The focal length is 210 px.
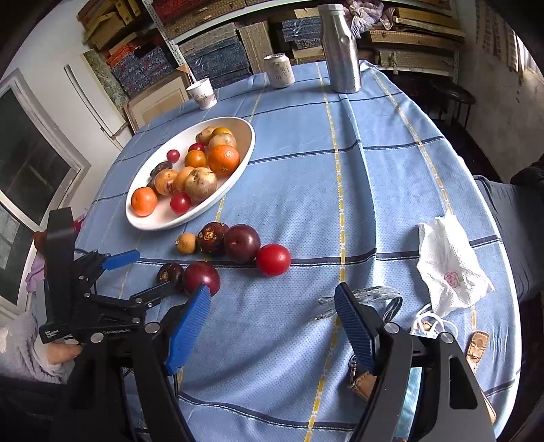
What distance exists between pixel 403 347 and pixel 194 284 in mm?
186

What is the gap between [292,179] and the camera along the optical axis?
0.876 feet

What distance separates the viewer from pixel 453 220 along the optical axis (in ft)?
0.535

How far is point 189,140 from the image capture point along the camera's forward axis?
1.248 ft

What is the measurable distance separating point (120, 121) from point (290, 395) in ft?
6.280

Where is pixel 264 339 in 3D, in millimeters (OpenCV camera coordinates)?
(-9, 101, 177)

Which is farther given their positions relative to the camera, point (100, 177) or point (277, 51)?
point (100, 177)

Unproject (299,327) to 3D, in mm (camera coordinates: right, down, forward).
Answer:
(23, 86, 174)

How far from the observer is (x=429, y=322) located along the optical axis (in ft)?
0.428

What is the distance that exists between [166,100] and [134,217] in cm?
132.8

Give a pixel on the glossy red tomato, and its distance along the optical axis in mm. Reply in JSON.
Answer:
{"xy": [273, 259], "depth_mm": 190}

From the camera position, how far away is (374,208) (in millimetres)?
197

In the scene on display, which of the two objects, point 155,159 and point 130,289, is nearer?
point 130,289

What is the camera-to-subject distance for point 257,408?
141mm

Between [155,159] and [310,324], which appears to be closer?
[310,324]

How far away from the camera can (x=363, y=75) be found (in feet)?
1.237

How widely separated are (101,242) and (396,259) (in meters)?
0.527

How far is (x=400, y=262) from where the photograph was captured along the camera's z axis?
0.175 meters
